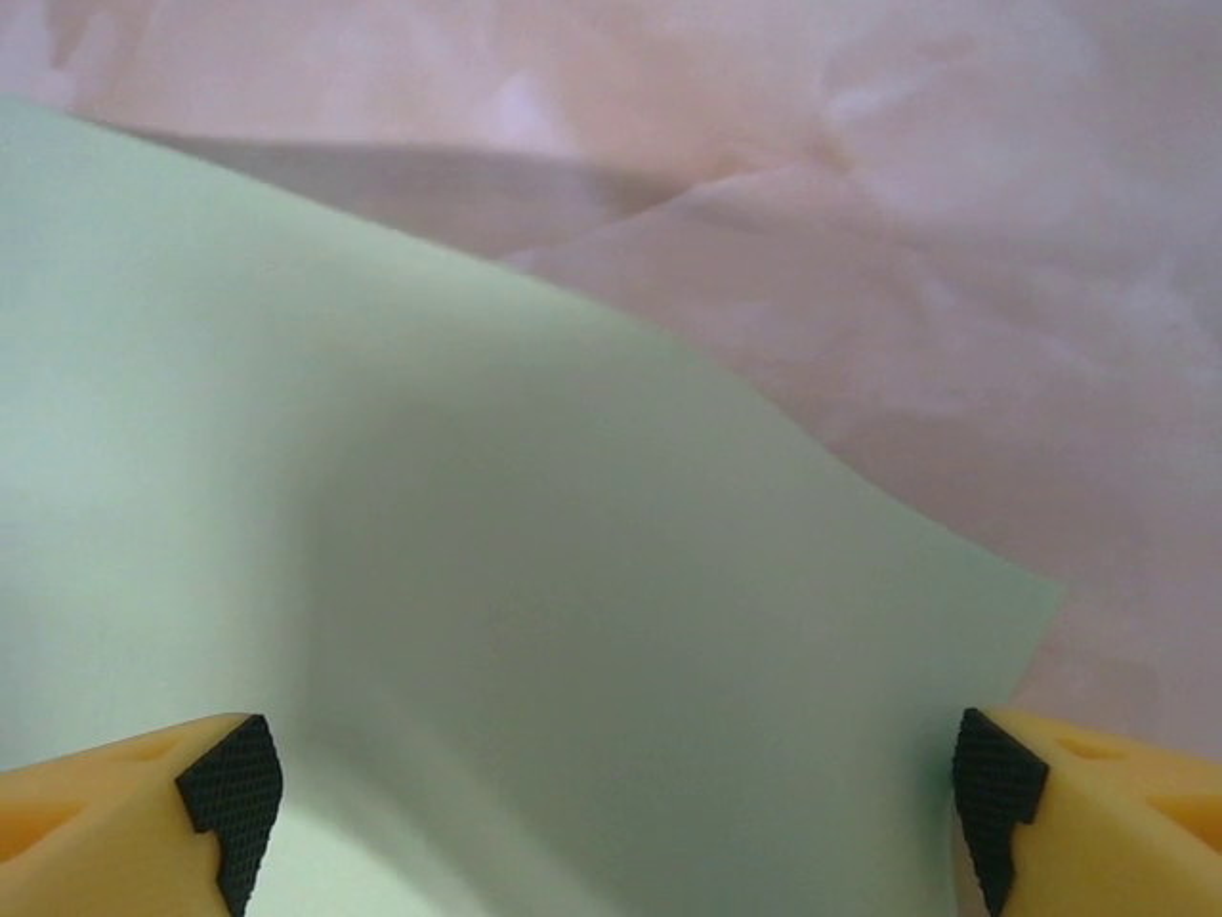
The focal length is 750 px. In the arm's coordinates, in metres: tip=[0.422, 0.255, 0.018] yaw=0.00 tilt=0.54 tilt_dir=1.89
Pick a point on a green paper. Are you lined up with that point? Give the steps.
Green paper: pixel (478, 507)
Going straight down, the gripper lands at: (626, 732)
Error right in the image ≈ -0.020 m
Error up in the image ≈ 0.030 m
Image right, in the arm's axes = (cos(yaw), sin(yaw)) = (cos(0.00), sin(0.00)) = (1.000, 0.000)
Image up, in the arm's axes = (-sin(yaw), cos(yaw)) = (0.000, 1.000)
Move = error right * image right + error up * image up = -0.020 * (1.000, 0.000) + 0.030 * (0.000, 1.000) = (-0.020, 0.030) m
Target = tip + move = (0.422, 0.255) + (-0.020, 0.030) = (0.402, 0.285) m
Length of the move = sqrt((-0.020)^2 + 0.030^2) = 0.036 m
Lined up (within 0.02 m)? 0.036 >= 0.02, so no
